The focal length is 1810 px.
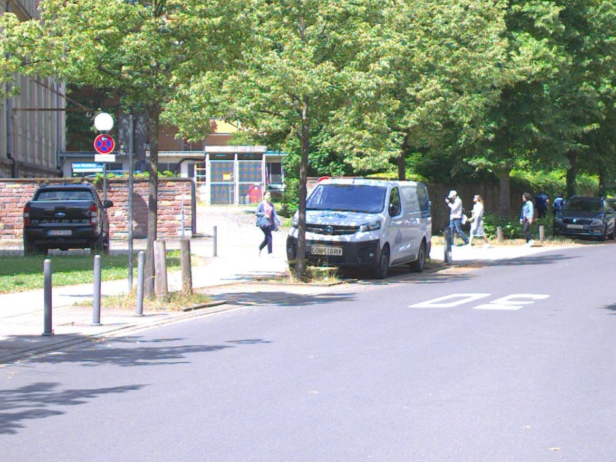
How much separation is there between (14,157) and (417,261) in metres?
22.8

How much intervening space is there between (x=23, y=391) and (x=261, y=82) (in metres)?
17.8

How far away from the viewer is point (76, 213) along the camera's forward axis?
1662 inches

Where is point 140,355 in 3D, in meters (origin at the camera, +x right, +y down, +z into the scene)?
(-1.61, 1.18, 17.34)

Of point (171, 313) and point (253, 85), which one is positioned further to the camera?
point (253, 85)

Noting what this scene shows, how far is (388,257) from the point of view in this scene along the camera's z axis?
34.3 m

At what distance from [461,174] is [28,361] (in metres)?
48.8

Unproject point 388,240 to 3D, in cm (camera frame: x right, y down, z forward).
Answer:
(153, 17, 3422)

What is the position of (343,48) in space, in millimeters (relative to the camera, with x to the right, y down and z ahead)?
(626, -3261, 32451)

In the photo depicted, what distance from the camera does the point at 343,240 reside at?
3422cm

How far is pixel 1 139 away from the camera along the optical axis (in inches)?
2175

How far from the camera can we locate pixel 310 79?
30.7 metres

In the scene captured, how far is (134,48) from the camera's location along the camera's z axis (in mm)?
23970

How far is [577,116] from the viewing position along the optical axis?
190 feet

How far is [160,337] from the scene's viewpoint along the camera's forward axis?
1977cm

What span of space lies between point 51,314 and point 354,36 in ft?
35.6

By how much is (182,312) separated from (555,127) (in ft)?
110

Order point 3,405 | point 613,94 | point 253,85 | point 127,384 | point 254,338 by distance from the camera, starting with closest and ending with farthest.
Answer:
point 3,405, point 127,384, point 254,338, point 253,85, point 613,94

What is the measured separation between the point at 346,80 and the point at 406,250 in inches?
199

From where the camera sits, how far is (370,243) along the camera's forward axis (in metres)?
34.1

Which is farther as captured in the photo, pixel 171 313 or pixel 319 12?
pixel 319 12

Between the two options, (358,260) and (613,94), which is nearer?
(358,260)

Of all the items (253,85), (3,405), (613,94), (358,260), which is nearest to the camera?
(3,405)
